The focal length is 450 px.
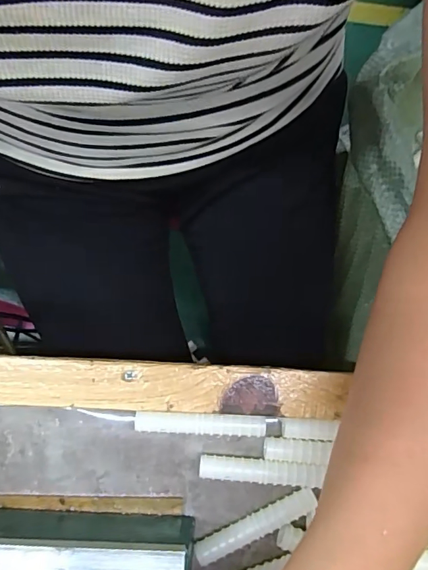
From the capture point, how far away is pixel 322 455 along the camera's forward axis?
0.271 metres

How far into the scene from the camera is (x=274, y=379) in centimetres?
26.6

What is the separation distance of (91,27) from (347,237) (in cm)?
33.3

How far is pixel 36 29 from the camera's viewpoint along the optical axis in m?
0.237

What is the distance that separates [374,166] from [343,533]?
0.993 feet

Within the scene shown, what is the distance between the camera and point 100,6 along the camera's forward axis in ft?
0.751

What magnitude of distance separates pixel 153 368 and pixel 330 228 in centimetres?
28.0

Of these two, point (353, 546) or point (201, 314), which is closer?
point (353, 546)

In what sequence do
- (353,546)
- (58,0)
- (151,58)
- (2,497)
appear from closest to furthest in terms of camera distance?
1. (353,546)
2. (58,0)
3. (151,58)
4. (2,497)

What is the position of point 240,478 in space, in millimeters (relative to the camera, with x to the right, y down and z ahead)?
(16, 118, 266)

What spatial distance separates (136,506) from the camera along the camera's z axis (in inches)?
10.83

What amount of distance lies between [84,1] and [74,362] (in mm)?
185

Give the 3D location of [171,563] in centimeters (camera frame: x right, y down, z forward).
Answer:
(-2.2, 14.5, 22.5)

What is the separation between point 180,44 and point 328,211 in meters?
0.266

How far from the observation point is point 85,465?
0.277m

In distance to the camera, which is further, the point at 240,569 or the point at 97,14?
the point at 240,569

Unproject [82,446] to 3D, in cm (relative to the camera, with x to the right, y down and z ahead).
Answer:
(-8.2, 10.2, 27.8)

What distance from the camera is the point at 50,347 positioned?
42.9 centimetres

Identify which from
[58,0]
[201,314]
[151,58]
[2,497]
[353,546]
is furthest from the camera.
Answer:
[201,314]

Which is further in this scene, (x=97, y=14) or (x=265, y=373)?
(x=265, y=373)

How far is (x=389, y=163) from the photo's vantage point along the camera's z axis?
1.220ft

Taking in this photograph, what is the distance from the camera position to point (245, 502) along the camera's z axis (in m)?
0.278

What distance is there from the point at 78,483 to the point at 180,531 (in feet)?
0.231
